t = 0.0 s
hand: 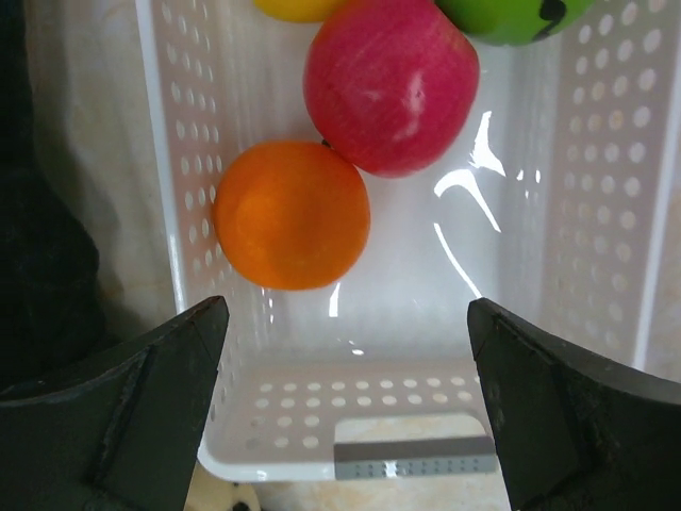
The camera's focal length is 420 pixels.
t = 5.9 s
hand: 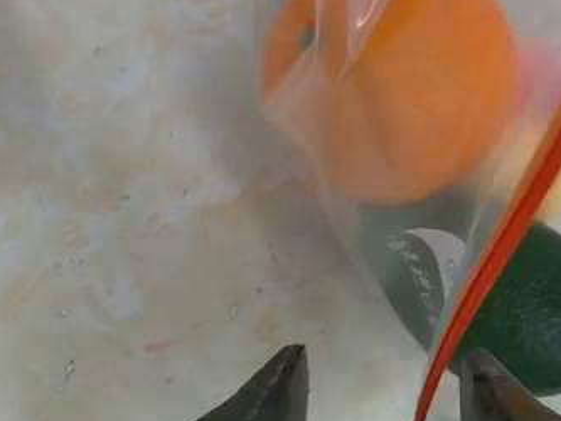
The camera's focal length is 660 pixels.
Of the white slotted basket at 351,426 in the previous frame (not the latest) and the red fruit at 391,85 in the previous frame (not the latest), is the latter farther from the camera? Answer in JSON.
{"value": false}

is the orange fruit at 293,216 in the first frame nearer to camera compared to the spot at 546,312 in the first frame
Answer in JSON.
{"value": true}

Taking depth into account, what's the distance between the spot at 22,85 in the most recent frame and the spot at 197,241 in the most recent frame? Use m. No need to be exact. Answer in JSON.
{"value_m": 0.08}

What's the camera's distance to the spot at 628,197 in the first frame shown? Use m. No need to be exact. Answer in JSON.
{"value_m": 0.19}

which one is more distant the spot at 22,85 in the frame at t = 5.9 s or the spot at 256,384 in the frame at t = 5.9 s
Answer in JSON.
{"value": "spot at 22,85 in the frame at t = 5.9 s"}

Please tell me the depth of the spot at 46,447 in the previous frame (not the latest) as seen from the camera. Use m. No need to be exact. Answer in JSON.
{"value_m": 0.06}

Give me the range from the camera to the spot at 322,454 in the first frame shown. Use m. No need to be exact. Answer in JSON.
{"value_m": 0.20}

